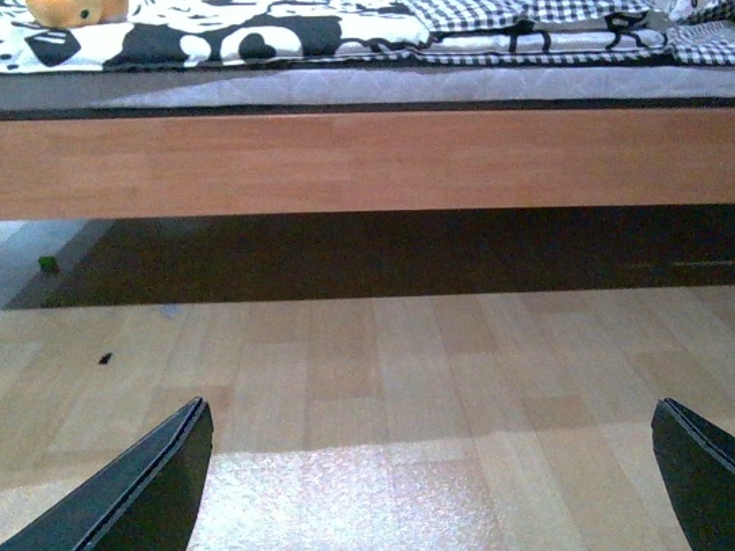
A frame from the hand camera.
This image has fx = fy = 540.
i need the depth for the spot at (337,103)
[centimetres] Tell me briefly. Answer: Depth: 86.3 cm.
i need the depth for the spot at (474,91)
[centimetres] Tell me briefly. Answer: Depth: 86.0 cm.
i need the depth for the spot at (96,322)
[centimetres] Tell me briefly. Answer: Depth: 107.6 cm.
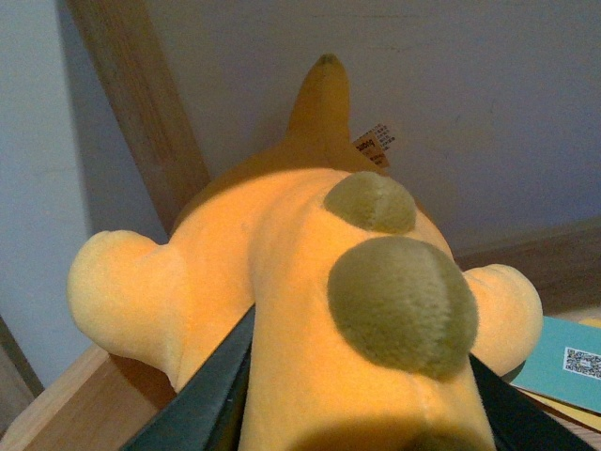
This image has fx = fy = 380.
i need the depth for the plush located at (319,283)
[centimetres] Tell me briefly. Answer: Depth: 6.5 cm.
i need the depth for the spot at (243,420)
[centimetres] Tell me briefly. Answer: Depth: 6.8 cm.
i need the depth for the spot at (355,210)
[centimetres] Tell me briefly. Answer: Depth: 7.0 cm.
